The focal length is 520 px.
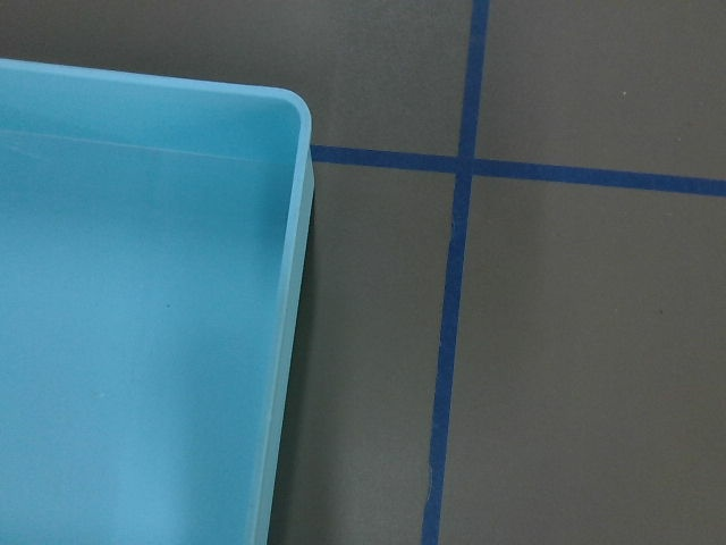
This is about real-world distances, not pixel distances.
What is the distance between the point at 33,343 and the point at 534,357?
311 millimetres

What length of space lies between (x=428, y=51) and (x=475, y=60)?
1.20 inches

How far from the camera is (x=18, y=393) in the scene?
1.061ft

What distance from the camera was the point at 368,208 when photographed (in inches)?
12.87

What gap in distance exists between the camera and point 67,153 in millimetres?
328

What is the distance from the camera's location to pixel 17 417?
0.323 meters

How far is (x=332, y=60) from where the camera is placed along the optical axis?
0.329 m

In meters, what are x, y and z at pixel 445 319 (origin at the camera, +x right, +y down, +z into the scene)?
(0.051, 0.030, 0.325)

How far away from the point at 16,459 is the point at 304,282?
0.686ft

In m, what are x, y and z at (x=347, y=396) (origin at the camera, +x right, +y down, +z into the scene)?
(-0.010, 0.078, 0.324)

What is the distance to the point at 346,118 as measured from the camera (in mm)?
328

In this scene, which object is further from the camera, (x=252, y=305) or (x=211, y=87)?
(x=252, y=305)

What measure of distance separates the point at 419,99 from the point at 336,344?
16.2cm

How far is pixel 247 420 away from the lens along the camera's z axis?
322 mm

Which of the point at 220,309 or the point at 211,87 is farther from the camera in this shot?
the point at 220,309

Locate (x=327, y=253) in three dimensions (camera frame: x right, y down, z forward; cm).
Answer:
(-2.2, -1.1, 32.6)

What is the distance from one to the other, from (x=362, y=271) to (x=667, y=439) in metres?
0.214

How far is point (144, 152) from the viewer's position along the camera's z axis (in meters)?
0.327

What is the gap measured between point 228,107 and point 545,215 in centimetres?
19.8

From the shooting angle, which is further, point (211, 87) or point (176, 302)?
point (176, 302)

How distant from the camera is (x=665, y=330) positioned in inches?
12.70
